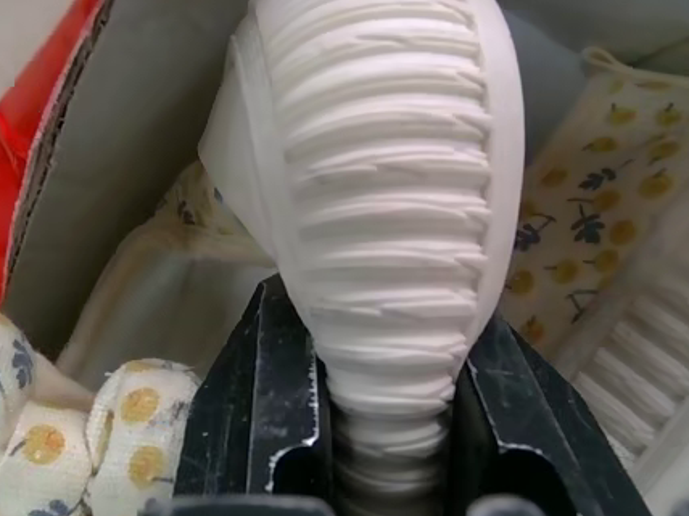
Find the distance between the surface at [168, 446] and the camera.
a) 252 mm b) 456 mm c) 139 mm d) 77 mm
d) 77 mm
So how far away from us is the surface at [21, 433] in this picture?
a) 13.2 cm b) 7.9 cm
b) 7.9 cm
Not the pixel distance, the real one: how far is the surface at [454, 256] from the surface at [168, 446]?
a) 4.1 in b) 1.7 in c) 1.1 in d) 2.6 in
b) 1.7 in
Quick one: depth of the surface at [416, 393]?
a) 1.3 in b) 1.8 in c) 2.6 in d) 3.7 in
c) 2.6 in
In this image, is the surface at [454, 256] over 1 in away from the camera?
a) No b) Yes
b) Yes
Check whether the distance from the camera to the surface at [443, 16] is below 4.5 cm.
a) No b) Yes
a) No
